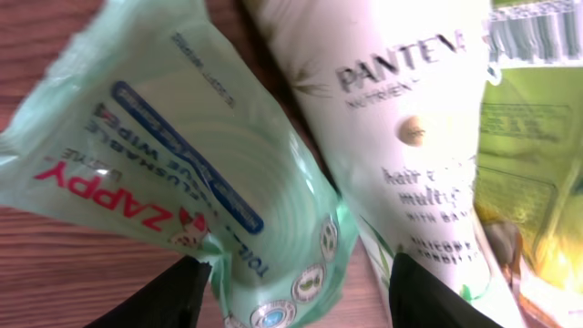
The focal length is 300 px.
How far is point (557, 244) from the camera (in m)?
0.085
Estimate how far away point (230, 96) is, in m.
0.077
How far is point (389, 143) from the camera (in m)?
0.072
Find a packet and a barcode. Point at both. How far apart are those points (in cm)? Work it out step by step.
Packet: pixel (155, 153), depth ≈ 7.8 cm
Barcode: pixel (535, 27), depth ≈ 7.4 cm
Gap across the image ≈ 10.2 cm
Depth gap = 7.8 - 7.4 = 0.4 cm
Distance = √(gap across the image² + depth gap²) = √(10.2² + 0.4²) = 10.2 cm
